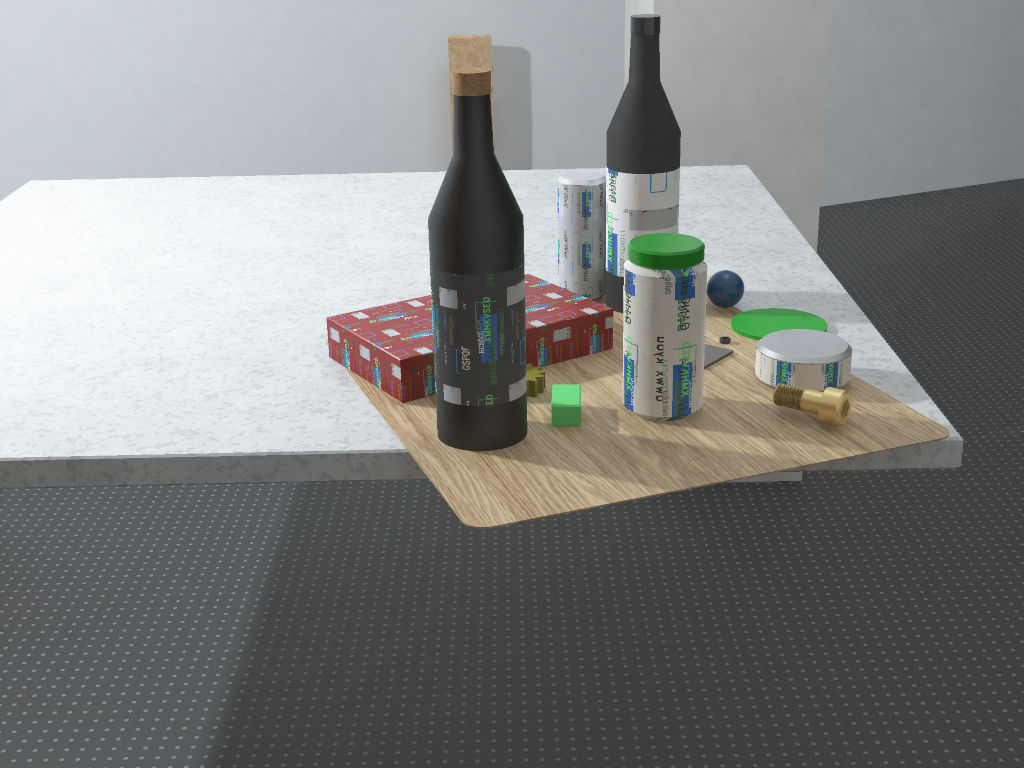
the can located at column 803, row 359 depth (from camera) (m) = 1.18
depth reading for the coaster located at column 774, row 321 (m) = 1.37
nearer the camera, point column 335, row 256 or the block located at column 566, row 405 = block located at column 566, row 405
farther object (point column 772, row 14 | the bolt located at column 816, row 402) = point column 772, row 14
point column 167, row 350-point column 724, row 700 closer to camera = point column 167, row 350
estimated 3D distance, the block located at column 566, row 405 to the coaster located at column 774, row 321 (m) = 0.33
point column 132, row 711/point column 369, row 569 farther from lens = point column 369, row 569
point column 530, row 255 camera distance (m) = 1.63
